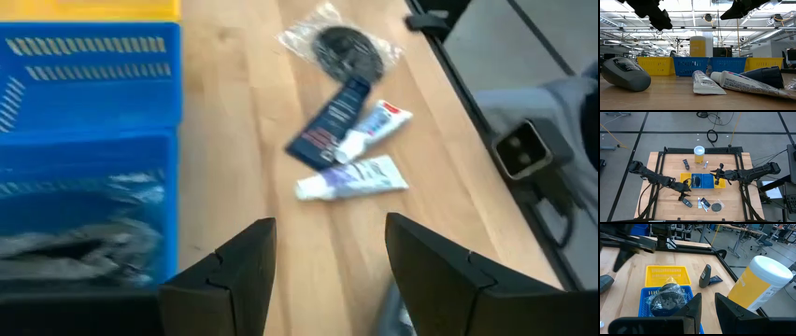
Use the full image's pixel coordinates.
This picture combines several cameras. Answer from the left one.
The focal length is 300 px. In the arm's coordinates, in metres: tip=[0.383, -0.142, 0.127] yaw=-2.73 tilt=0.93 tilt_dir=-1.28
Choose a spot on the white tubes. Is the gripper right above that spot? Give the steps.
White tubes: pixel (353, 179)
Where the gripper would land: (288, 293)
Error right in the picture ≈ 0.049 m
Error up in the picture ≈ 0.087 m
Picture right, in the arm's axes = (cos(yaw), sin(yaw)) = (cos(-2.73), sin(-2.73)) = (-0.916, -0.400)
Picture up, in the arm's axes = (-sin(yaw), cos(yaw)) = (0.400, -0.916)
Move = error right × picture right + error up × picture up = 0.049 × (-0.916, -0.400) + 0.087 × (0.400, -0.916) = (-0.010, -0.099) m
New position = tip + move = (0.383, -0.142) + (-0.010, -0.099) = (0.373, -0.241) m
Distance to move = √((-0.010)² + (-0.099)²) = 0.100 m
Lined up (within 0.02 m)? 0.100 ≥ 0.02, so no
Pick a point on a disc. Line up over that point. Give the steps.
Disc: pixel (345, 48)
Where the gripper would land: (288, 293)
Error right in the picture ≈ 0.053 m
Error up in the picture ≈ 0.250 m
Picture right, in the arm's axes = (cos(yaw), sin(yaw)) = (cos(-2.73), sin(-2.73)) = (-0.916, -0.400)
Picture up, in the arm's axes = (-sin(yaw), cos(yaw)) = (0.400, -0.916)
Move = error right × picture right + error up × picture up = 0.053 × (-0.916, -0.400) + 0.250 × (0.400, -0.916) = (0.051, -0.250) m
New position = tip + move = (0.383, -0.142) + (0.051, -0.250) = (0.434, -0.392) m
Distance to move = √(0.051² + (-0.250)²) = 0.255 m
Lined up before moving (within 0.02 m)? 0.255 ≥ 0.02, so no
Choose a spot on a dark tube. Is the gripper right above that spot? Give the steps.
Dark tube: pixel (326, 123)
Where the gripper would land: (288, 293)
Error right in the picture ≈ 0.029 m
Error up in the picture ≈ 0.143 m
Picture right, in the arm's axes = (cos(yaw), sin(yaw)) = (cos(-2.73), sin(-2.73)) = (-0.916, -0.400)
Picture up, in the arm's axes = (-sin(yaw), cos(yaw)) = (0.400, -0.916)
Move = error right × picture right + error up × picture up = 0.029 × (-0.916, -0.400) + 0.143 × (0.400, -0.916) = (0.031, -0.143) m
New position = tip + move = (0.383, -0.142) + (0.031, -0.143) = (0.414, -0.285) m
Distance to move = √(0.031² + (-0.143)²) = 0.146 m
Lined up (within 0.02 m)? 0.146 ≥ 0.02, so no
